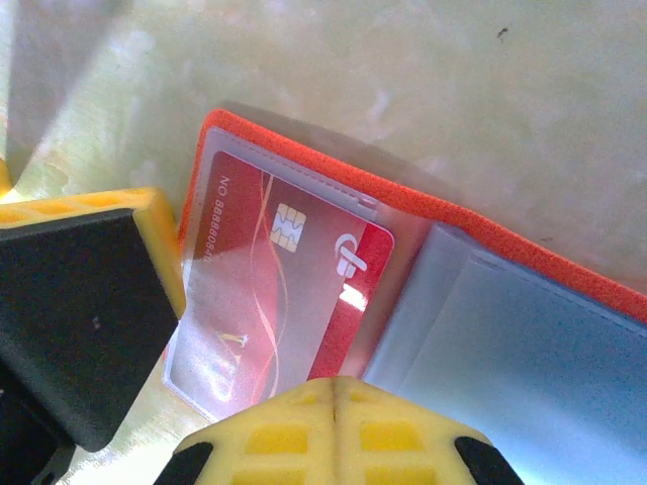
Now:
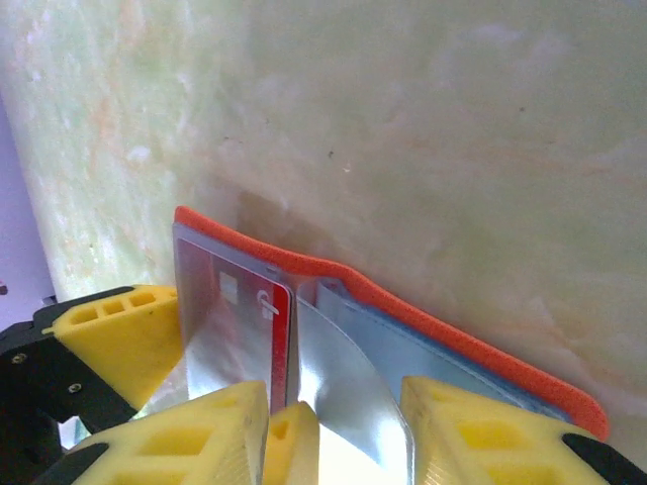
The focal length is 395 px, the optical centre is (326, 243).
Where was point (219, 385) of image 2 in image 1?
[205, 356]
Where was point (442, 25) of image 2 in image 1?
out of view
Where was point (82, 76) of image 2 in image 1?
out of view
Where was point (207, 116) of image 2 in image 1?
out of view
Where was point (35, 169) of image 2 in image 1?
out of view
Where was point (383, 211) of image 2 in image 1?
[572, 125]
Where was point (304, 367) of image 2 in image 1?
[393, 331]
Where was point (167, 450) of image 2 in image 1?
on the gripper
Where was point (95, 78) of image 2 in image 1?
out of view
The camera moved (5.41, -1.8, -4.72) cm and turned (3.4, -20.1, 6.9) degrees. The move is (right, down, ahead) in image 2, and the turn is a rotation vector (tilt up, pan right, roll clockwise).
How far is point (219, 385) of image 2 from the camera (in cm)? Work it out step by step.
Match in image 1: (205, 356)
Lens distortion: small
Without the rotation = (205, 356) rotated by (-3.4, 20.1, -6.9) degrees = (361, 382)
Shift in x = 361 - 219 = 142 px
Pixels from centre = 361 - 326 = 35 px
Depth = (focal length * move right - pixels from centre * move ahead) / shift = (395 * 5.41 - 35 * (-4.72)) / 142 = (2136.95 - (-165.2)) / 142 = 2302.15 / 142 = 16.2 cm
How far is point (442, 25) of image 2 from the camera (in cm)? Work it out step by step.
Match in image 1: out of view, so can't triangulate
Depth by eye ~ 8.1 cm
